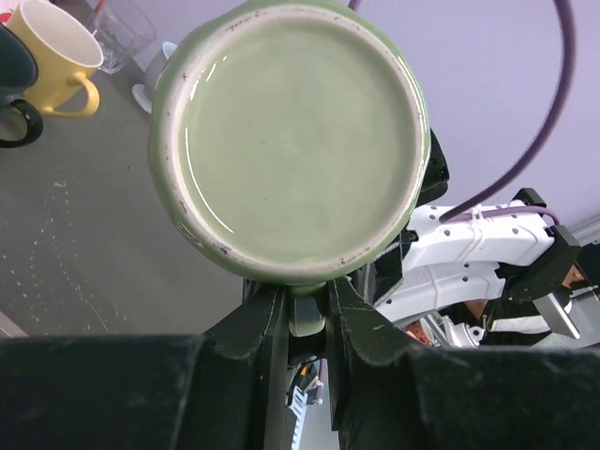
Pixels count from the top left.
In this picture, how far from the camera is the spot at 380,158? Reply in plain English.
Its depth is about 3.7 in.
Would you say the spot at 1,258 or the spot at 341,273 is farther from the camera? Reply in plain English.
The spot at 1,258, by depth.
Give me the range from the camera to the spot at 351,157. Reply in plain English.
3.7 in, roughly.
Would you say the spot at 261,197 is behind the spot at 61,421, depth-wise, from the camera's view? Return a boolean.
true
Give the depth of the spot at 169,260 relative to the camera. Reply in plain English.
Somewhere near 18.9 in.
